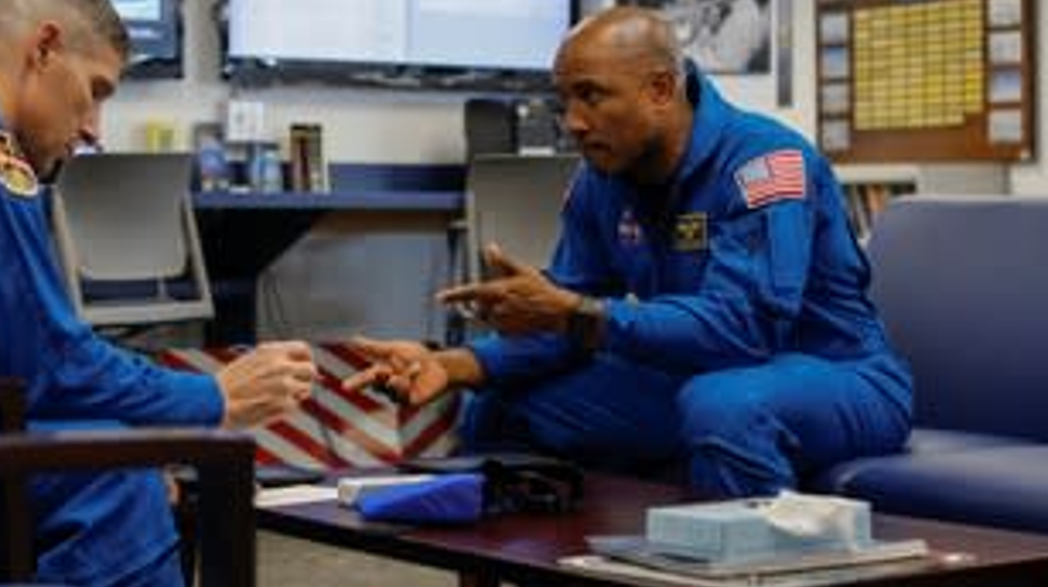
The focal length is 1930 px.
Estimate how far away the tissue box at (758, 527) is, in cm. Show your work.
Opposite edges: (644, 540), (871, 513)
True span ≈ 23.6 cm
Span in the image = √((871 - 644)² + (540 - 513)²) = 229 px
Distance from the camera = focal length · true span / span in the image = 1930 · 23.6 / 229 = 198.9 cm
